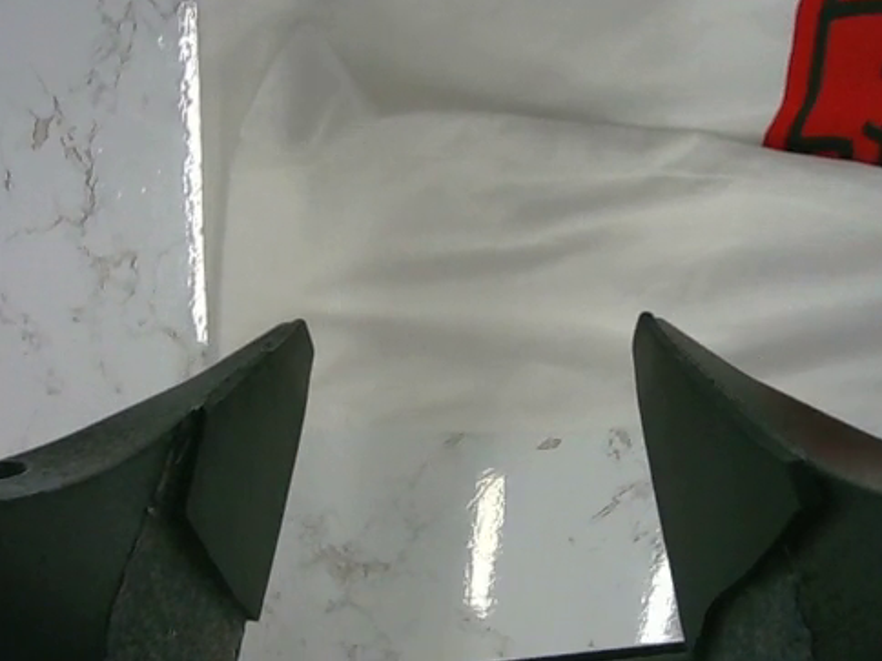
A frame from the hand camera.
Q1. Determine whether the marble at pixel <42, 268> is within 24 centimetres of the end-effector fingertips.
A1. Yes.

